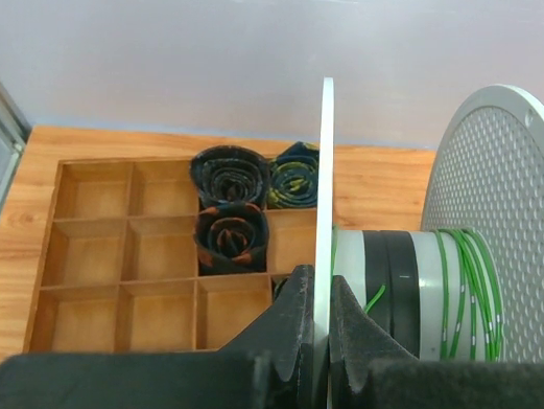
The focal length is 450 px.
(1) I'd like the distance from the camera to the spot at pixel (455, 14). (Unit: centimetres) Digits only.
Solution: 48.9
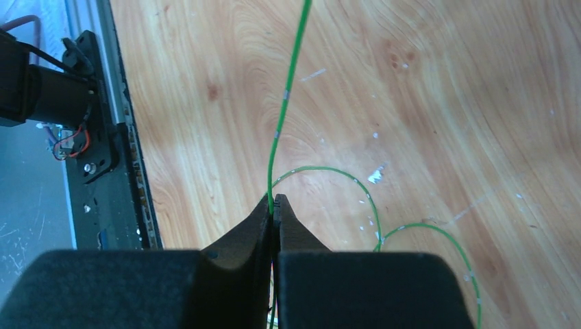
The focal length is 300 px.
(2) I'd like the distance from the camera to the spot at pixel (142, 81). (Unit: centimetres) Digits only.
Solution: 34.0
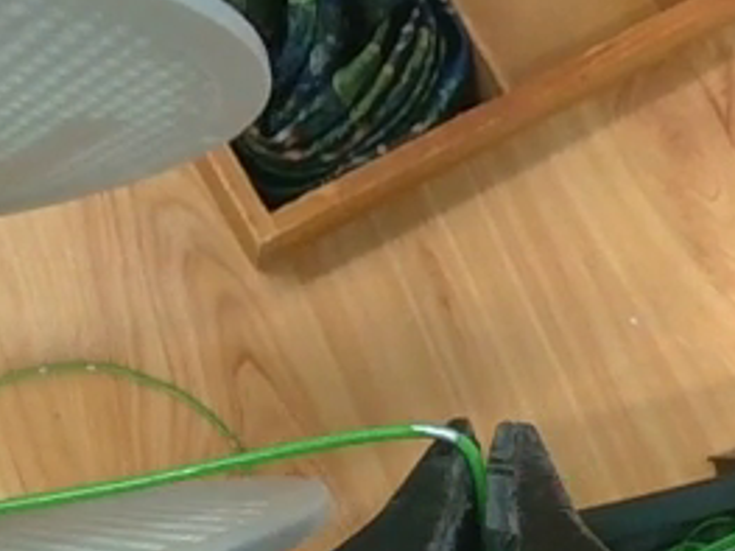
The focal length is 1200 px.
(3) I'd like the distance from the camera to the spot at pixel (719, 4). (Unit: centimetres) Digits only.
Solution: 38.1
